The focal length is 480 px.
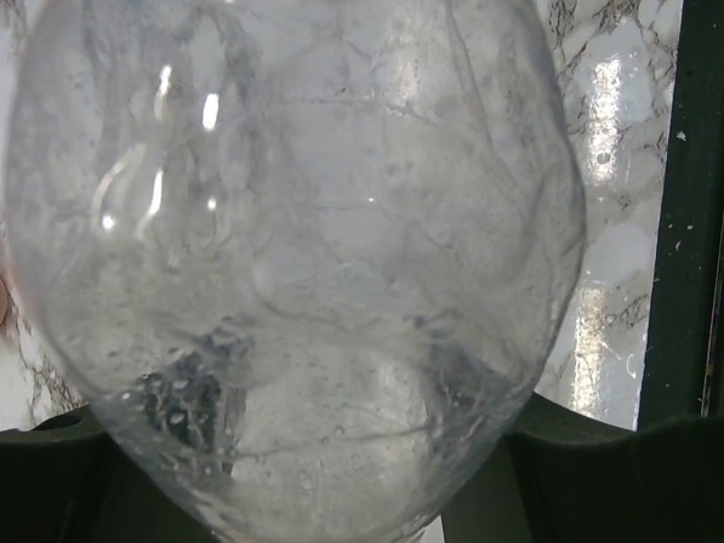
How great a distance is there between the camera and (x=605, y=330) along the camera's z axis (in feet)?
0.901

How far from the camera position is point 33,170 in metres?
0.370

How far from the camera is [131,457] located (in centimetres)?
7.2

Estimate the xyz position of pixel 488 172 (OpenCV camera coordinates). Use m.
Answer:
(0.080, -0.063, 0.304)

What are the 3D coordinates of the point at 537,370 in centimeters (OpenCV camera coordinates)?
(10.6, 6.0, 28.8)

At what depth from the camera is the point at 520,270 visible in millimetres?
297

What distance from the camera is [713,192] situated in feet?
0.866

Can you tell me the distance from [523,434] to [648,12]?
0.293m

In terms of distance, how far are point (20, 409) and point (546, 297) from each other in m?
0.402

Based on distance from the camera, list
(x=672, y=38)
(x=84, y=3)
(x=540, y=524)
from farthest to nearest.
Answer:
(x=84, y=3)
(x=672, y=38)
(x=540, y=524)

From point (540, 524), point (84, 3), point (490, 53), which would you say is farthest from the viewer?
point (84, 3)

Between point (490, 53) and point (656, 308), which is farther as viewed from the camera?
point (490, 53)

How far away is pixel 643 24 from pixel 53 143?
1.384 feet

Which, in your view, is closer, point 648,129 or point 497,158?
point 648,129

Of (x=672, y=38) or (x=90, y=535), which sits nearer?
(x=90, y=535)

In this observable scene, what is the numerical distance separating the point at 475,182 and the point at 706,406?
18.4 cm

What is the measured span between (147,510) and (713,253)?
303 millimetres

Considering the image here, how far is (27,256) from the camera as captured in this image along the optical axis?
1.177 feet

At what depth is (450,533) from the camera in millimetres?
106

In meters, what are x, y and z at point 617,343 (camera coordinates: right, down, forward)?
(0.147, 0.042, 0.273)

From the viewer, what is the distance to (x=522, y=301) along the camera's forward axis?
294 millimetres

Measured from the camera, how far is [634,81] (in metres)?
0.267

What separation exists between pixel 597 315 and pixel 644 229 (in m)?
0.055
